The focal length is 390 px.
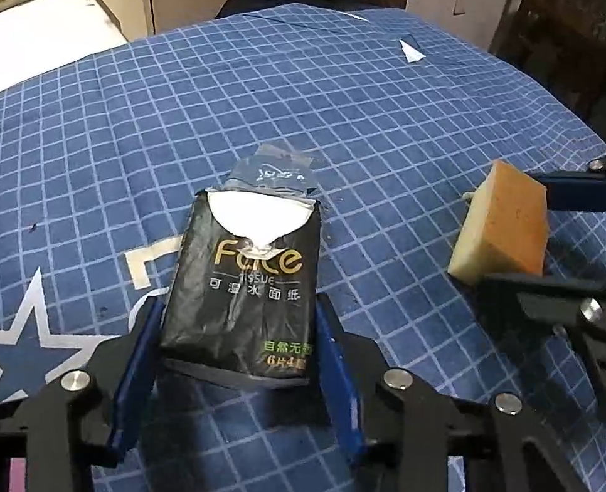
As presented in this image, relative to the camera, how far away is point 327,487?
0.103 metres

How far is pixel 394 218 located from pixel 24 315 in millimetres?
156

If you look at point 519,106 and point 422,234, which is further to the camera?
point 519,106

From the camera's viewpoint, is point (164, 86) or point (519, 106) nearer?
point (164, 86)

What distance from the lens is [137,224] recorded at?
143mm

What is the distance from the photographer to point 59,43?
1159mm

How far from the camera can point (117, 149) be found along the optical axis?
16.4cm

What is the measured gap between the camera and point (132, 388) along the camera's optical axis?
0.243 ft

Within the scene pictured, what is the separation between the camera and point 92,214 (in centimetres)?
14.2

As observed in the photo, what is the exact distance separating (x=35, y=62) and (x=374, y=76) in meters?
1.465

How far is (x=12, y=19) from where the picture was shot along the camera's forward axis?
1.290 metres

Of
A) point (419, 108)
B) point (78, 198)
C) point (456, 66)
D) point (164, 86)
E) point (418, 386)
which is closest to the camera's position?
point (418, 386)

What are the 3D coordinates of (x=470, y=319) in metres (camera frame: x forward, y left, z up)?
(0.143, -0.068, -0.030)

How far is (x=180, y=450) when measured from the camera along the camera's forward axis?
4.00 inches

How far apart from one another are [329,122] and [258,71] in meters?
0.060

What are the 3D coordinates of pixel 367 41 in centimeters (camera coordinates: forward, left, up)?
(25.8, -5.4, 15.1)

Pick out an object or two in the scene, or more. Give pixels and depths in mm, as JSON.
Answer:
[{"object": "blue checked tablecloth", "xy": [45, 177], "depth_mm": 149}, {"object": "black tissue pack", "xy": [246, 279], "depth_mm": 118}, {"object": "sponge", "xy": [501, 227], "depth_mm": 130}]

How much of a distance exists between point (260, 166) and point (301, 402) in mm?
103
